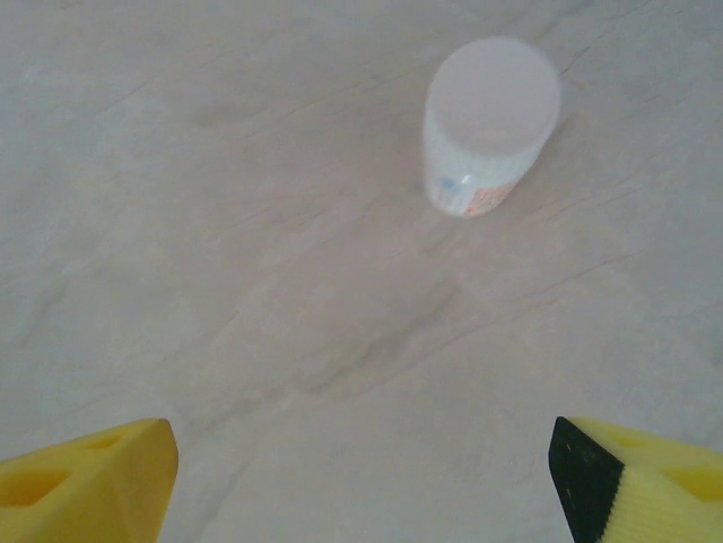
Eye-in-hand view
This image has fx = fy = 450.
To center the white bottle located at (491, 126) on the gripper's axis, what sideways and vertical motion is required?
0.040 meters right / 0.053 meters up
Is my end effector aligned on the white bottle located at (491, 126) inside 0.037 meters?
No
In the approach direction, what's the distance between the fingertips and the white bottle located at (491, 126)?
0.076 meters
